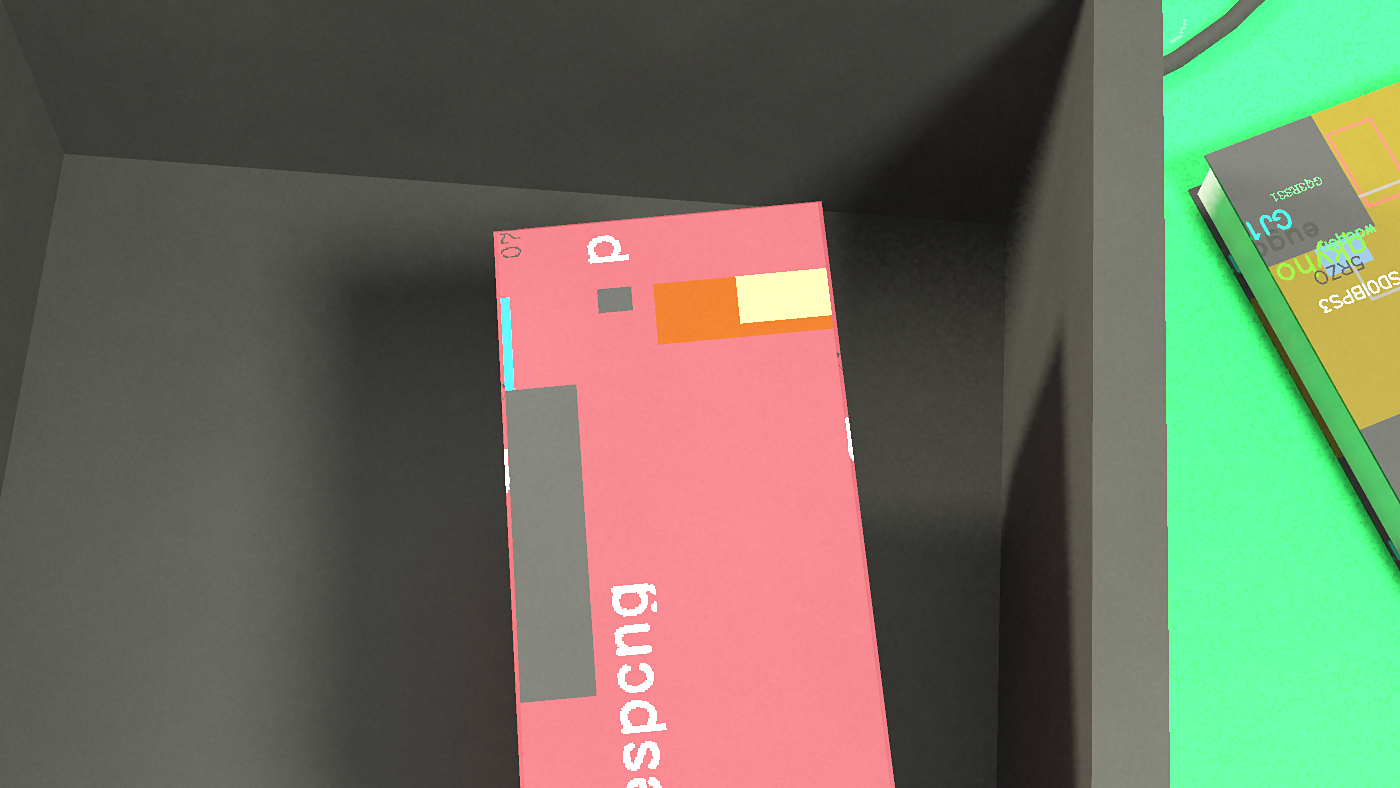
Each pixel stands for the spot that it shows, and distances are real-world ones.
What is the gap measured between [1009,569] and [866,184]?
0.333 ft

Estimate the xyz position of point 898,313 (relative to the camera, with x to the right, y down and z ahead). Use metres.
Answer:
(0.048, -0.019, 0.605)

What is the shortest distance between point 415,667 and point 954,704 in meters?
0.123

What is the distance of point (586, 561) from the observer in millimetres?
456

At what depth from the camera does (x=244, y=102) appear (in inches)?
22.97

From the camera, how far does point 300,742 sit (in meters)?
0.558

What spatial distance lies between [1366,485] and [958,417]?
9.8cm

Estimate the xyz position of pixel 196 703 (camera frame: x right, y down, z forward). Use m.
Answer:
(-0.113, 0.069, 0.561)

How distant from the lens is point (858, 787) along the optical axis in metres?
0.432

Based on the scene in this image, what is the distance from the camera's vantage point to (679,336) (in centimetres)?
47.8

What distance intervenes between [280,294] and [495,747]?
124mm

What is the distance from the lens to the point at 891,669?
57.0 cm

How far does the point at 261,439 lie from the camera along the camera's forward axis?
586 millimetres

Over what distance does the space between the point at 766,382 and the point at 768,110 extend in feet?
0.384

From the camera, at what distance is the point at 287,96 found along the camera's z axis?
580mm

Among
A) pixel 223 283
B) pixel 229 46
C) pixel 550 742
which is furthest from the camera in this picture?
pixel 223 283

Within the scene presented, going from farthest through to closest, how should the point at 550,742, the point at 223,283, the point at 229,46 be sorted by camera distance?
1. the point at 223,283
2. the point at 229,46
3. the point at 550,742

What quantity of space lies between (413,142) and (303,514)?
93 mm

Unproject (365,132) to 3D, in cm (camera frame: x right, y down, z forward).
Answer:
(-7.9, -6.2, 59.3)

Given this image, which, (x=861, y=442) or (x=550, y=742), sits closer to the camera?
(x=550, y=742)

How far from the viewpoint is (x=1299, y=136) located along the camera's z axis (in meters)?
0.610

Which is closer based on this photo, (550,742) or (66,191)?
(550,742)
